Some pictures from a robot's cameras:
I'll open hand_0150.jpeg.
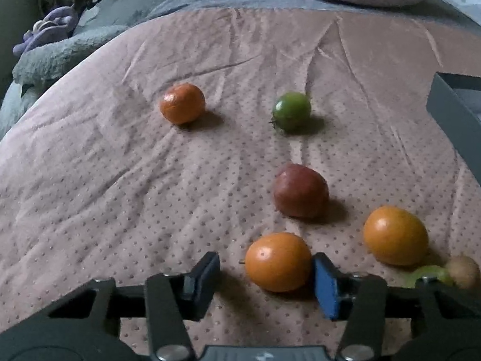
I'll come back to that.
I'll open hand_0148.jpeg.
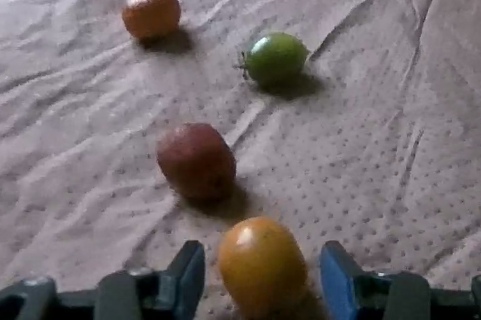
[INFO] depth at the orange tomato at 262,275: 16.3 centimeters
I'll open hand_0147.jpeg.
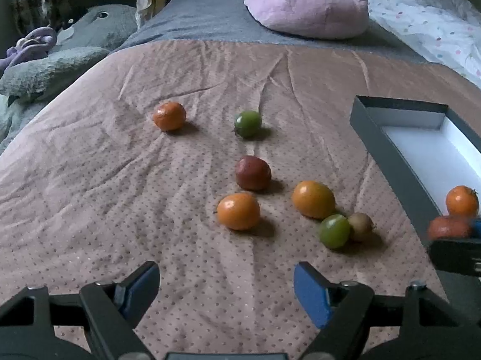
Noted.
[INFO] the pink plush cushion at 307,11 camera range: 60.5 centimeters
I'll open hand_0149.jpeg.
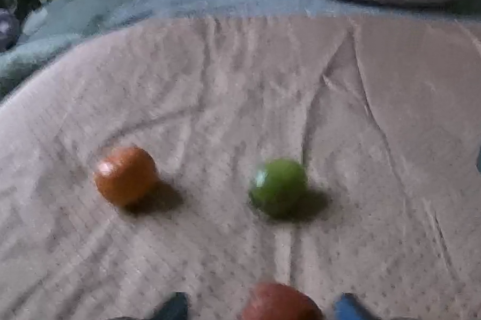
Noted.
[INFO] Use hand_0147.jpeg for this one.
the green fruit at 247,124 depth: 35.9 centimeters
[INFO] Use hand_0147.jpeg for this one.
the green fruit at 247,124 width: 3.3 centimeters
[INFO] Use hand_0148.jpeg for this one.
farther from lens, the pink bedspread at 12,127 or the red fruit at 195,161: The pink bedspread
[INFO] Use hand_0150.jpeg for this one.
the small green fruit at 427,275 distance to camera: 14.2 centimeters
